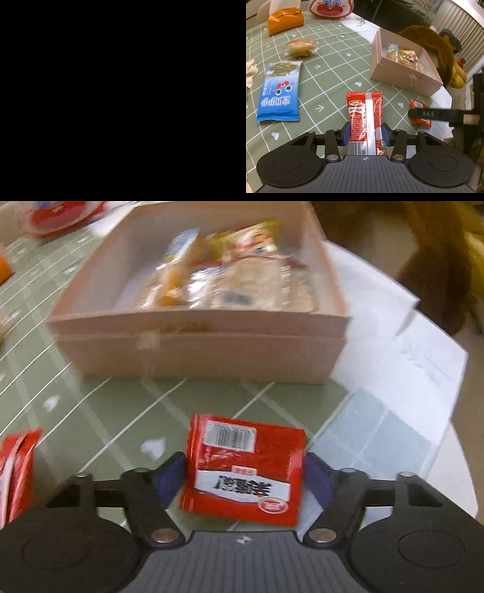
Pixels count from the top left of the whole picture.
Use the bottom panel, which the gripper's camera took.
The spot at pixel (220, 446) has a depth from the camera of 137 mm.
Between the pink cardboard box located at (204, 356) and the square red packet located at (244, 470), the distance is 79 mm.
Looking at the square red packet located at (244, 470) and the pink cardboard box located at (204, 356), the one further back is the pink cardboard box.
